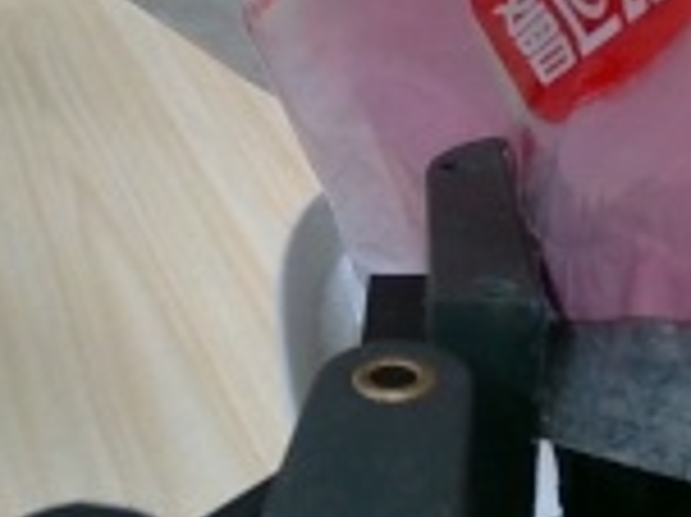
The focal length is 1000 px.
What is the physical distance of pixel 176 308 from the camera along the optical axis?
310 millimetres

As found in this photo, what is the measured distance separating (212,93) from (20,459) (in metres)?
0.137

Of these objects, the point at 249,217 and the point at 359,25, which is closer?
the point at 359,25

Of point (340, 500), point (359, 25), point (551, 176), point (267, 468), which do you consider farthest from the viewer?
point (267, 468)

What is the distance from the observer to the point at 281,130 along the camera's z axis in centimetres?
33.7

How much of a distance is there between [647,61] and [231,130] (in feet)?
0.923

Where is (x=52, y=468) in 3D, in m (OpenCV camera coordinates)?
(-0.081, 0.058, 0.293)

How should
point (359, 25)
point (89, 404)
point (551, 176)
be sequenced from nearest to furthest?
point (551, 176) → point (359, 25) → point (89, 404)

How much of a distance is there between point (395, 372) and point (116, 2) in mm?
361

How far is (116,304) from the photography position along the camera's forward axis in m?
0.318

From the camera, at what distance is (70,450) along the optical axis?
11.60 inches

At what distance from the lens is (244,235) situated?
0.317 metres

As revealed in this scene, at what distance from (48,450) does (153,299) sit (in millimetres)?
52

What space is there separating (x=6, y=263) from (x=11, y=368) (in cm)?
4.3

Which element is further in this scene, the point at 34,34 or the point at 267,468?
the point at 34,34

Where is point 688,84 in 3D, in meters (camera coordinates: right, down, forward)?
(0.024, -0.012, 0.068)

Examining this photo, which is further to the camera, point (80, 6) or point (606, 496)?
point (80, 6)

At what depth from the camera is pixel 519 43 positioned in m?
0.087

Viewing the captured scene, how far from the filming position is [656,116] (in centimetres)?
7.1

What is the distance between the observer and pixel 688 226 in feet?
0.227

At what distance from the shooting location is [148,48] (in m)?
0.382

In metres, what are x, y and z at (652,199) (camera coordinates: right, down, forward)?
(0.023, -0.004, 0.072)

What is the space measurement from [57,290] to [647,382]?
0.280m
